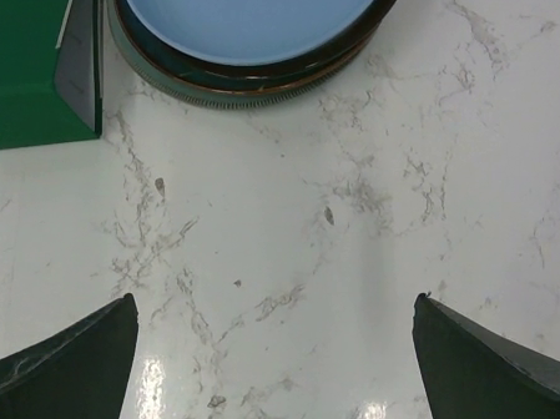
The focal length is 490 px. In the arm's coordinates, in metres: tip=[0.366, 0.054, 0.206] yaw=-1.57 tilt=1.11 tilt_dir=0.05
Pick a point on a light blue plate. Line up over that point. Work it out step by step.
Light blue plate: at (230, 4)
Spot straight below the gripper: (305, 340)
Gap right in the picture ≈ -0.045 m
Gap up in the picture ≈ 0.230 m
Picture right, in the arm's axes = (cos(yaw), sin(yaw)) = (cos(-1.57), sin(-1.57)) = (0.001, -1.000)
Picture up, in the arm's axes = (-sin(yaw), cos(yaw)) = (1.000, 0.001)
Move = gap right × picture right + gap up × picture up = -0.045 × (0.001, -1.000) + 0.230 × (1.000, 0.001) = (0.230, 0.045) m
Goal = tip + move = (0.366, 0.054) + (0.230, 0.045) = (0.596, 0.099) m
Length of the move = √(0.230² + 0.045²) = 0.234 m
Lined up before the move (within 0.02 m)? 0.234 ≥ 0.02, so no
